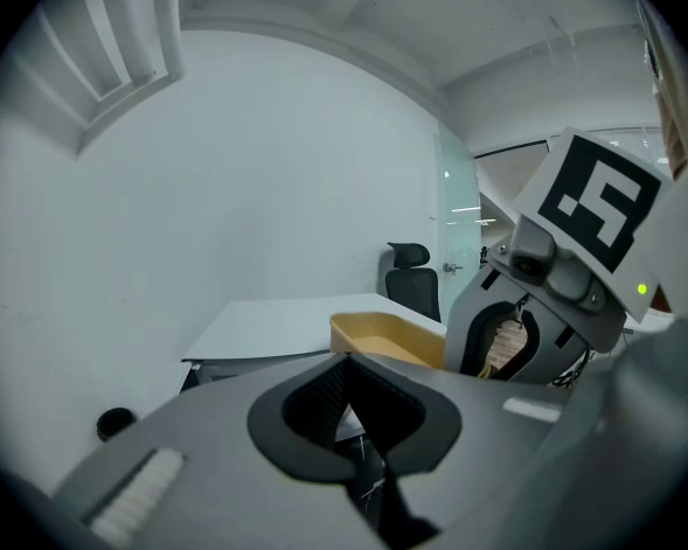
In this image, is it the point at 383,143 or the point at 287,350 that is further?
the point at 383,143

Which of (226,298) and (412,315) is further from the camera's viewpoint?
(226,298)

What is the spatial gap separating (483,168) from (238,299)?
383.4cm

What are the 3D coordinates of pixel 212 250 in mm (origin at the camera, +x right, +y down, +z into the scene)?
(-575, -103, 667)

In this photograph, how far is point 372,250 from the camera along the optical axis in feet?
3.47

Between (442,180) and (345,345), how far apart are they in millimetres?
1768

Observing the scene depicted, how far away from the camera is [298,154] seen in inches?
30.95

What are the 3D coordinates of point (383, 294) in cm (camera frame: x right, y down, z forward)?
(26.0, 13.2, 113.4)

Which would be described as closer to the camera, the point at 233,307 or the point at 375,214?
the point at 233,307

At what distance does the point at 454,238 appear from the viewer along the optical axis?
1.47m

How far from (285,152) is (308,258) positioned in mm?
558

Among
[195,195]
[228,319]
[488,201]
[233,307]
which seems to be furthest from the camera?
[488,201]

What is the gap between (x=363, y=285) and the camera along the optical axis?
105.5 centimetres

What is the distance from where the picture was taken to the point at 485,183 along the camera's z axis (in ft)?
7.65

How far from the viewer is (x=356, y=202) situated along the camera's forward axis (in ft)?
3.20

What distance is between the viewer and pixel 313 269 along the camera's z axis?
2.949 ft

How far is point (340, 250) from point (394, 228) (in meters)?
0.43

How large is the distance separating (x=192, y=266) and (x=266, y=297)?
1.189ft

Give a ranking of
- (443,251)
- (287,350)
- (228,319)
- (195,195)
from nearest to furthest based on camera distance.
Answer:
(287,350)
(228,319)
(195,195)
(443,251)

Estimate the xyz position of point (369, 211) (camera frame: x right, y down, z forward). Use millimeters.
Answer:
(155, -385, 1026)

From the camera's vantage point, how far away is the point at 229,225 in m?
0.69

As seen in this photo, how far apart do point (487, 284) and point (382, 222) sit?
3.416 ft

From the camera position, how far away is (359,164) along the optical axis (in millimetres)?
958
